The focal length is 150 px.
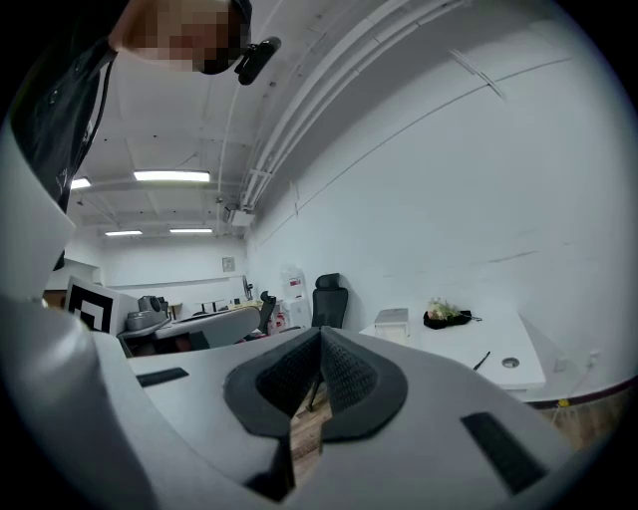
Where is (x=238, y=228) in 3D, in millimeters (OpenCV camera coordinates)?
(-3208, -1056, 5586)

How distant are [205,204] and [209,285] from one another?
3238mm

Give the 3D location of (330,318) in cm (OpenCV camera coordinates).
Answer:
(12.7, 67.4, 151.6)

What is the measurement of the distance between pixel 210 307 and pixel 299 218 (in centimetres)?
524.3

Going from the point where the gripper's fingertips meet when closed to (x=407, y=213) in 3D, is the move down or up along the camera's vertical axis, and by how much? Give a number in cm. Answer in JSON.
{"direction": "up", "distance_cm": 36.2}

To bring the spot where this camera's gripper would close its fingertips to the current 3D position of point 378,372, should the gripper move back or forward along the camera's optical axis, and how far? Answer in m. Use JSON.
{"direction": "back", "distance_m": 0.052}

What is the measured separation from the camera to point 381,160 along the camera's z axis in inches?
44.56

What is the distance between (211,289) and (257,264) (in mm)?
2526

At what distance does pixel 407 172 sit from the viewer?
0.969 m

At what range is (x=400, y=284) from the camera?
42.58 inches

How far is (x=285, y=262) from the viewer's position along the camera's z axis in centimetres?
286.0

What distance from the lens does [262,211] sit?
13.503ft

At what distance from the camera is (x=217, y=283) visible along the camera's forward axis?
5355 mm

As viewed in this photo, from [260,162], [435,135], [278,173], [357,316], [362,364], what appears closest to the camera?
[362,364]

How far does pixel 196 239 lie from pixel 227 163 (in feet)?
13.643

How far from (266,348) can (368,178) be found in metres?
1.495

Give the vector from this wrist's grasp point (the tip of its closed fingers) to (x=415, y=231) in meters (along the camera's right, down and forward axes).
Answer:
(0.707, -0.221, 0.864)

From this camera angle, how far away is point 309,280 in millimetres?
2188

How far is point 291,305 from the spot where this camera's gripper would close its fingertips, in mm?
2143

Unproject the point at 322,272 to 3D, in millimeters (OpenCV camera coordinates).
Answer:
(52, 228, 1913)

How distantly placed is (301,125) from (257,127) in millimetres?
1319

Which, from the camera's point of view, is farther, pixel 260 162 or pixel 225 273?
pixel 225 273

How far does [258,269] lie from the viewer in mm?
4659

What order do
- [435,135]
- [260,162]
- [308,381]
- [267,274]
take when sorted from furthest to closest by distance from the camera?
[267,274] > [260,162] > [435,135] > [308,381]

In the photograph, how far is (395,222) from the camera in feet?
3.603

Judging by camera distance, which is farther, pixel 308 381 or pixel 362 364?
pixel 308 381

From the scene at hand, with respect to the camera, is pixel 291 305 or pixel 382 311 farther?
pixel 291 305
